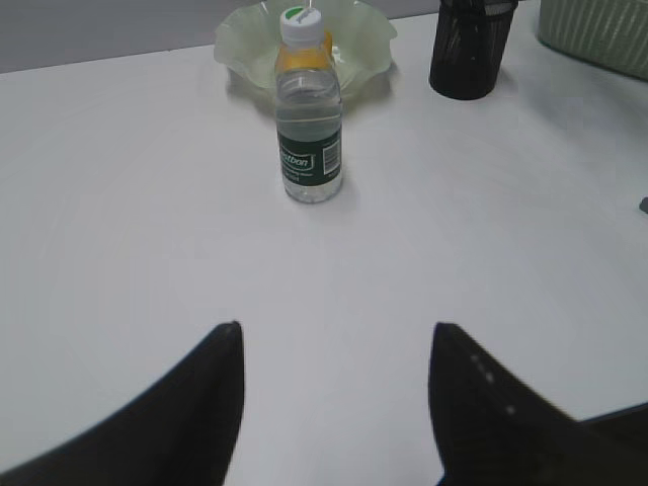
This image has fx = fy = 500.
Aligning the TCP with the bottle requires a shift to the left.
To line the gripper up with the bottle in its own frame, it must move 23 millimetres up.
Measured along the approach axis, the fingertips are short of the bottle by 305 millimetres.
